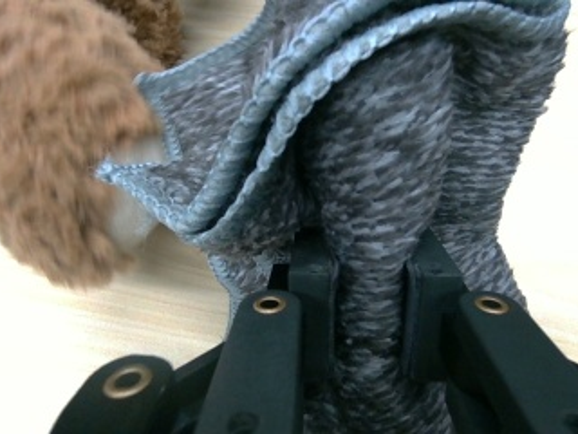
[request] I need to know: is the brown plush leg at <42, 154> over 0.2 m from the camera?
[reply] no
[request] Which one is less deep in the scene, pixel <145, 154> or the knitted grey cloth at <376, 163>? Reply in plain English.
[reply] Going with the knitted grey cloth at <376, 163>.
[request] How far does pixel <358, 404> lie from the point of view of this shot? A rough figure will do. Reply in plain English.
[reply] 0.09 m.
